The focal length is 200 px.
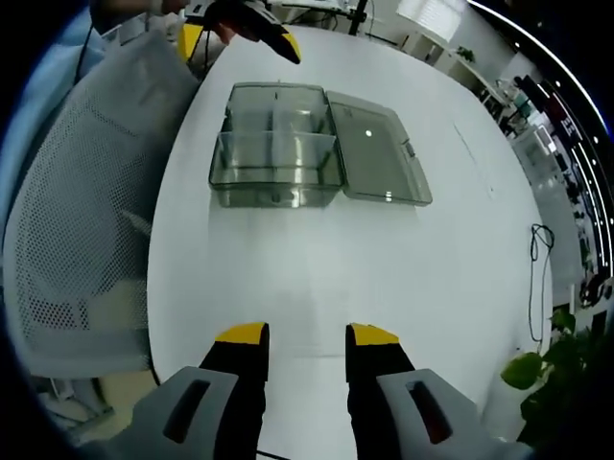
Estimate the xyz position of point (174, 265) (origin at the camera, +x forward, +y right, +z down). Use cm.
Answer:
(16.3, -12.8, 3.0)

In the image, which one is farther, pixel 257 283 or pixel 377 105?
pixel 377 105

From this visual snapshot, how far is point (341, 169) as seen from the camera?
176 millimetres

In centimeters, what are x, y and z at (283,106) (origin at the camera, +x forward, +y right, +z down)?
(23.9, -3.3, -17.6)

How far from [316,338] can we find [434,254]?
17.4 centimetres

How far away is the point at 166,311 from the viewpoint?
148mm

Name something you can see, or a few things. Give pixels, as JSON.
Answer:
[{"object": "grey mesh chair", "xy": [87, 192]}]

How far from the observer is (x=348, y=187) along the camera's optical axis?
0.173 m

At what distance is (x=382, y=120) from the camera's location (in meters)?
0.246

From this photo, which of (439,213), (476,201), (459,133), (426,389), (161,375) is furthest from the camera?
(459,133)

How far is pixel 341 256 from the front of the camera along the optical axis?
0.645 ft

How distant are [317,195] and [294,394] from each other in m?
0.187

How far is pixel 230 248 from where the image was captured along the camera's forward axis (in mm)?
180

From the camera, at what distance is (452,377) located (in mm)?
170

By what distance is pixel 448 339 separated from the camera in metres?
0.187

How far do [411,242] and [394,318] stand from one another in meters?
0.090

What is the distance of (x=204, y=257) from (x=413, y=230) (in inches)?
9.17

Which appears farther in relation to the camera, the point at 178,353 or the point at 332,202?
the point at 332,202
